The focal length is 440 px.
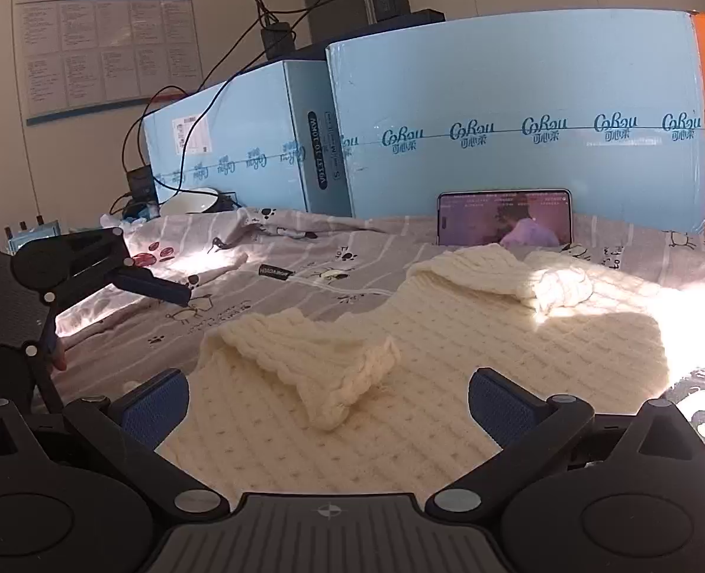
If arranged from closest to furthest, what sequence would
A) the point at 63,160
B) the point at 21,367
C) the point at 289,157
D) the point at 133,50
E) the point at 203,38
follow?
the point at 21,367 → the point at 289,157 → the point at 63,160 → the point at 133,50 → the point at 203,38

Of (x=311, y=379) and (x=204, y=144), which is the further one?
(x=204, y=144)

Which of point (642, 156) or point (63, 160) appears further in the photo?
point (63, 160)

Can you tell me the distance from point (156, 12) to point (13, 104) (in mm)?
1042

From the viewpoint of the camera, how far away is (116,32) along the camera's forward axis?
6.137ft

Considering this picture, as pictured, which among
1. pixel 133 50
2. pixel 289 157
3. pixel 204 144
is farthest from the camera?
pixel 133 50

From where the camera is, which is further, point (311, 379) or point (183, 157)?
point (183, 157)

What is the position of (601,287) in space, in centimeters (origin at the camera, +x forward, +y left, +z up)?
(29.3, -18.7, -0.2)

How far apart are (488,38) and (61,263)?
1.554 feet

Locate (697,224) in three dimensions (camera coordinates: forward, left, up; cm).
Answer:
(40.0, -40.9, 6.6)

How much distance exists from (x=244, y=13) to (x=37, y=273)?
3072mm

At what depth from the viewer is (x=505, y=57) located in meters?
0.428

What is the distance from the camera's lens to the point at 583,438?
0.258 feet

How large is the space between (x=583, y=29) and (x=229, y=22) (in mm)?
2792

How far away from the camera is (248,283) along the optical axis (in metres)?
0.478

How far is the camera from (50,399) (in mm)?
198

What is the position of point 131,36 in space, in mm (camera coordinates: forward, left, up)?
(1951, 1219, 1390)

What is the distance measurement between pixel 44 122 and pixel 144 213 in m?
1.363

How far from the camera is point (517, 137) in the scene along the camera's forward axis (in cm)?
45.8

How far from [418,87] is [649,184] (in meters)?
0.296

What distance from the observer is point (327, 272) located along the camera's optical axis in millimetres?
480

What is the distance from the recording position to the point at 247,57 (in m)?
2.663

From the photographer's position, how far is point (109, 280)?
0.845ft
